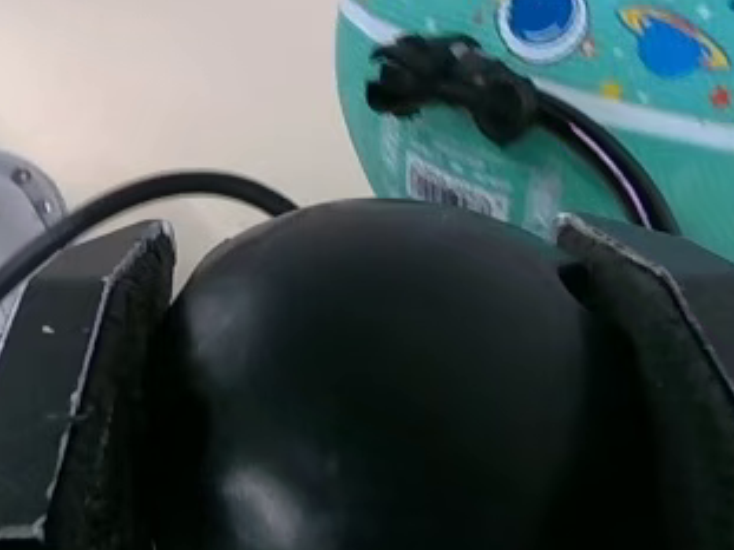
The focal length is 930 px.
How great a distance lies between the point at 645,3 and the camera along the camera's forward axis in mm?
205

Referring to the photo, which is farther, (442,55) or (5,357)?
(442,55)

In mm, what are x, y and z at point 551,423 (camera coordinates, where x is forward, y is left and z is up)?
(75, -14, -11)

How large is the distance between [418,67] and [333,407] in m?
0.146

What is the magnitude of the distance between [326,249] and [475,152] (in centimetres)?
13.9

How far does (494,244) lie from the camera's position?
88 mm

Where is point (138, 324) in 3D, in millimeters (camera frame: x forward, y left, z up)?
(82, 21, -4)

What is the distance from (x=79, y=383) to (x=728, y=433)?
46mm

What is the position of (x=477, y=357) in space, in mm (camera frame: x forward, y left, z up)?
(76, -9, -6)

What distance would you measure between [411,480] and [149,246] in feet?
0.118

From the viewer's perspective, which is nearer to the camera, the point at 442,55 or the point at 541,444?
the point at 541,444

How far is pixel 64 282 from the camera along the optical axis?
7.6cm

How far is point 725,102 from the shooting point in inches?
8.07

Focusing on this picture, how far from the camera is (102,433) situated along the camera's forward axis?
0.069 m

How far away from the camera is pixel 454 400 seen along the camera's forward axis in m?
0.074

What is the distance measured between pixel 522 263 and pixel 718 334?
20 millimetres

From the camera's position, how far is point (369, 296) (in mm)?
79

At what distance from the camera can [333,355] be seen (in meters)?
0.075

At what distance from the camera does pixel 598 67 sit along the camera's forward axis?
20.9cm

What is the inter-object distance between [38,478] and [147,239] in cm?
3.5
